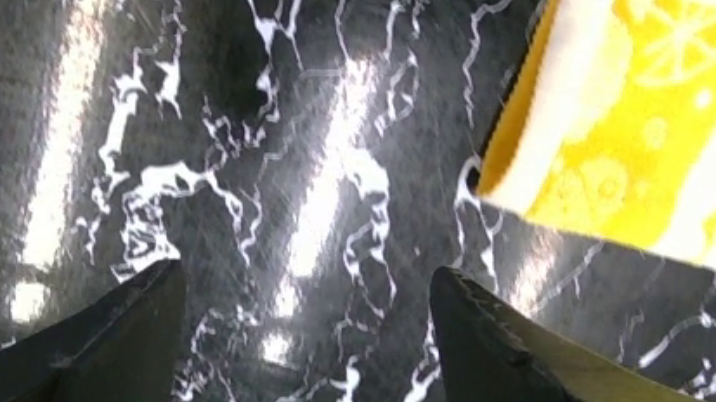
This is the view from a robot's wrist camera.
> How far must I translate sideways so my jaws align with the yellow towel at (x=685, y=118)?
The arm's lateral step to align the jaws with the yellow towel at (x=685, y=118) is 6.2 inches right.
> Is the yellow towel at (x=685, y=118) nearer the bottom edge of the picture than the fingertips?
No.
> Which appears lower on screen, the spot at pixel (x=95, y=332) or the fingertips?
In the picture, the spot at pixel (x=95, y=332) appears lower than the fingertips.
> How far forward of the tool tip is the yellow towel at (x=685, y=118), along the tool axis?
Projected onto the approach axis, the distance from the fingertips to the yellow towel at (x=685, y=118) comes to 5.1 inches.
